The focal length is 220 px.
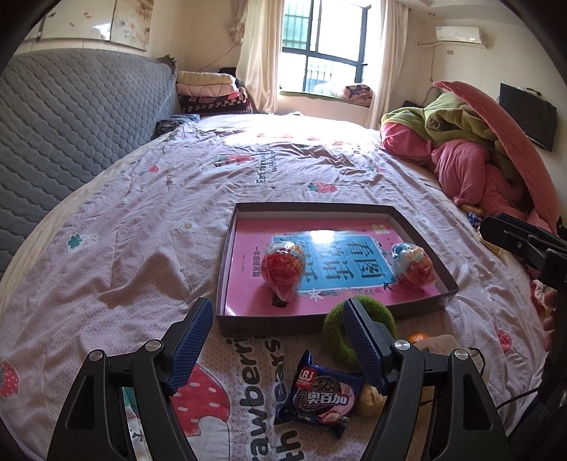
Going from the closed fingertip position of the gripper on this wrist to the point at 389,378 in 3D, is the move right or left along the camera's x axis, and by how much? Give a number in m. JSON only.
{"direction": "right", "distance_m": 0.039}

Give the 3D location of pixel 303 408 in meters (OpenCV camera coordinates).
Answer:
(0.018, 0.130, 0.136)

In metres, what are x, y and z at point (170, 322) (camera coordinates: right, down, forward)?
(-0.121, 0.088, 0.209)

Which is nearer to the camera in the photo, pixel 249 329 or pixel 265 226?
pixel 249 329

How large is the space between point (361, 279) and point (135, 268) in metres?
0.304

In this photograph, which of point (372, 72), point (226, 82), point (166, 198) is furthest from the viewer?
point (372, 72)

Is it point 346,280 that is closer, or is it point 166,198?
point 346,280

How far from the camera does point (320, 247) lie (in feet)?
1.053

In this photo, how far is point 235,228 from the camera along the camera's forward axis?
1.136 feet

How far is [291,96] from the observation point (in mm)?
2307

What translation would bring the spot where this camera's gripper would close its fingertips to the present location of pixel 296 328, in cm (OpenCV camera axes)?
(1.6, 4.8, 7.2)

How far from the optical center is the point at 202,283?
0.256 m

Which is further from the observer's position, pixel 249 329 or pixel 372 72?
pixel 372 72

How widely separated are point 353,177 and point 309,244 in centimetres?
34.7

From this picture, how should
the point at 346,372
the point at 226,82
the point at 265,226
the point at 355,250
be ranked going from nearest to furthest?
the point at 346,372, the point at 355,250, the point at 265,226, the point at 226,82

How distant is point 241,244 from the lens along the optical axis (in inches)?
12.59

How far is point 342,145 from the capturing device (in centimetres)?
80.9

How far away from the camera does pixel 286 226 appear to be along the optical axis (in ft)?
1.189

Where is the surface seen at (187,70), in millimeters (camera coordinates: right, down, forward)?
(-1081, -2010, 1781)

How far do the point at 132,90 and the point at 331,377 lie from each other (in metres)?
1.294

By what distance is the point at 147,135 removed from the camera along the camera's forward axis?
2.988ft

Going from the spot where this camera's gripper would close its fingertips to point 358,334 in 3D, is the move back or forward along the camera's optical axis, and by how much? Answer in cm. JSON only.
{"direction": "back", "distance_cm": 4.1}

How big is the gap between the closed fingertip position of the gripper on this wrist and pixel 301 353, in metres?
0.097

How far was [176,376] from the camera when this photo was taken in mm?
63

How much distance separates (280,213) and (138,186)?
360 millimetres

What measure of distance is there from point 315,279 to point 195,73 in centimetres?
191.9

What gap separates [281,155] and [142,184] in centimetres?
41.1
